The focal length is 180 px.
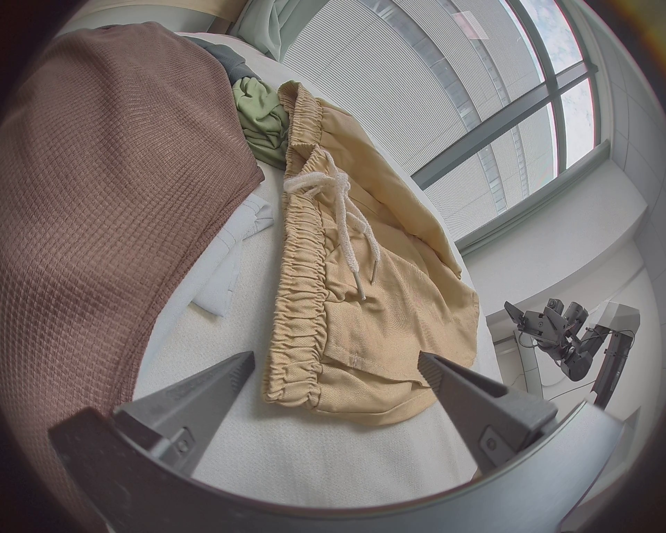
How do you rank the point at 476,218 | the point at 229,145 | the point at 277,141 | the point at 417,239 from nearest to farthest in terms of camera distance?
the point at 229,145, the point at 277,141, the point at 417,239, the point at 476,218

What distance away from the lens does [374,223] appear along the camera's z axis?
8.28 inches

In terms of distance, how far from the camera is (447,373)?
6.3 centimetres

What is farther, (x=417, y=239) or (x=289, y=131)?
(x=417, y=239)

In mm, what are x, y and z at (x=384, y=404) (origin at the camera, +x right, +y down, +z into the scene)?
(35, 91, 99)

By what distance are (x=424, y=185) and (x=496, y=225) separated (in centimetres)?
100.8

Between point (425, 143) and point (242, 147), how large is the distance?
4.781 ft

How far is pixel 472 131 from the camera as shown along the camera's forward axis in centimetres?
93.6

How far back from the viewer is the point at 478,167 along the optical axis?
3.598 feet

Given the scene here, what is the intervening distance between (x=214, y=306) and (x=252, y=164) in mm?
109

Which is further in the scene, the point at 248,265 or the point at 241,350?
the point at 248,265

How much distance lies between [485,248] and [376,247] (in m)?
2.21

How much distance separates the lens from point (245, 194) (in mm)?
104

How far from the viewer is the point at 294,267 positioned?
105 mm

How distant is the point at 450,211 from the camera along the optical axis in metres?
1.49

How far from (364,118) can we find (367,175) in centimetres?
112.6

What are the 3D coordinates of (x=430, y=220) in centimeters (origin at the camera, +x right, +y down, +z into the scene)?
(13.6, -6.4, 22.5)

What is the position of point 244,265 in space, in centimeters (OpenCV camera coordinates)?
(-5.0, -0.1, 9.5)

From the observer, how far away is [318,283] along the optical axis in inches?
4.34

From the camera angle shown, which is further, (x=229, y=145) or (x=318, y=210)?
(x=318, y=210)

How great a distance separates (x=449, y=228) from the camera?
1665 mm

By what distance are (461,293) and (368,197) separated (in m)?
0.30

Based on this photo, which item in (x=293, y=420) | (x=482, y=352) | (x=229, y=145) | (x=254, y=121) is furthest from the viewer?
(x=482, y=352)
